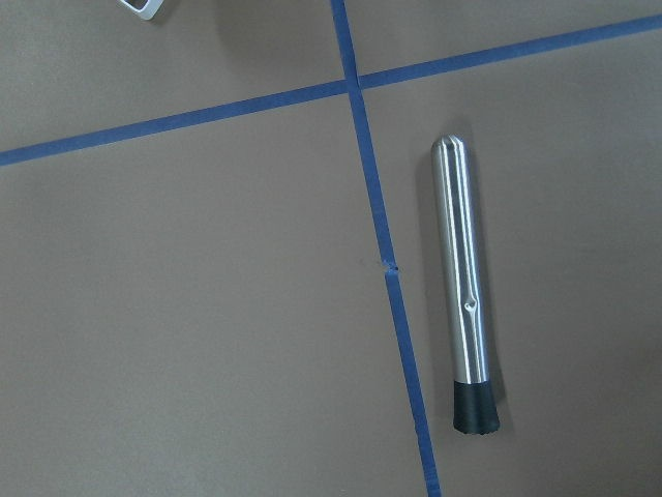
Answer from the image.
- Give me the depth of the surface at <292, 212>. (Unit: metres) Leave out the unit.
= 0.353
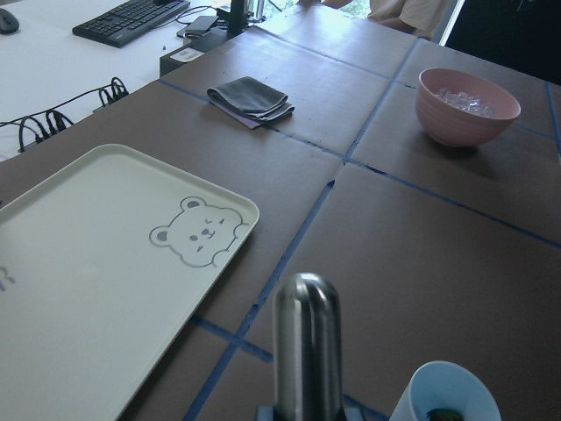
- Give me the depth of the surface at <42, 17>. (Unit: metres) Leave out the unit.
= 1.154
